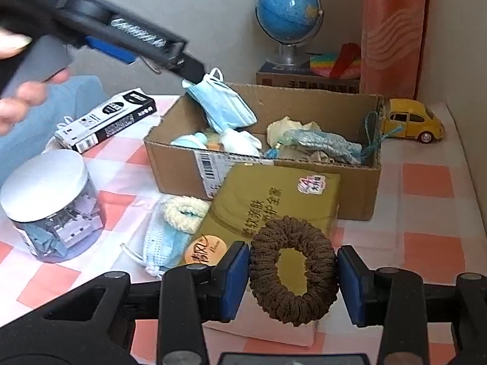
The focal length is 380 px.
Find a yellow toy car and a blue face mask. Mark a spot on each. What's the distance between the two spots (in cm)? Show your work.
Yellow toy car: at (408, 119), depth ≈ 44.8 cm
Blue face mask: at (226, 110), depth ≈ 42.5 cm
Difference in the image plane ≈ 21.9 cm
Depth difference = 44.8 − 42.5 = 2.3 cm
Total distance = √(difference in the image plane² + depth difference²) = √(21.9² + 2.3²) = 22.0 cm
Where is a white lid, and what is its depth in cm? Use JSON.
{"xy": [53, 177], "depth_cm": 29.9}
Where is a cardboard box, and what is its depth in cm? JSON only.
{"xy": [182, 171], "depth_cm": 35.4}
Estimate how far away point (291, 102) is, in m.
0.431
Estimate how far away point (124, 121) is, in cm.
50.0
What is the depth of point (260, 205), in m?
0.277
